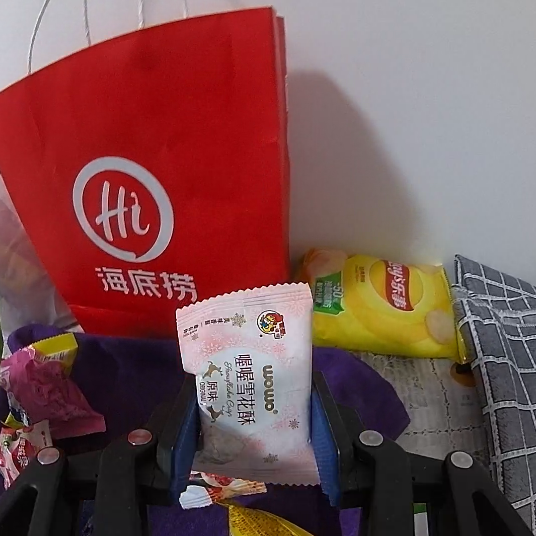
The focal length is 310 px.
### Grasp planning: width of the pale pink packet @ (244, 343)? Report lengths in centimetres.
About 3.9 centimetres.

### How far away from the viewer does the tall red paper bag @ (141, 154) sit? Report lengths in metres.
The tall red paper bag @ (141, 154) sits about 0.160 metres away.

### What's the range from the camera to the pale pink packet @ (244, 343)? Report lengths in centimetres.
The depth is 10.7 centimetres.

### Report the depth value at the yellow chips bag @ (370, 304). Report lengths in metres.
About 0.270 metres.

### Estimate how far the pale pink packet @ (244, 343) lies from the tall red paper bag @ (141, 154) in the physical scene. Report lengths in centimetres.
That's roughly 13.0 centimetres.

